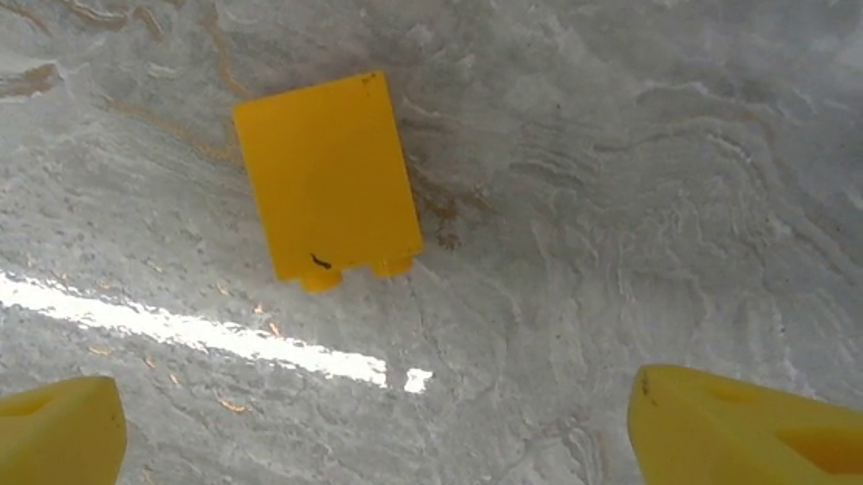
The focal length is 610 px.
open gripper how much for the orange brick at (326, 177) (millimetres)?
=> 32
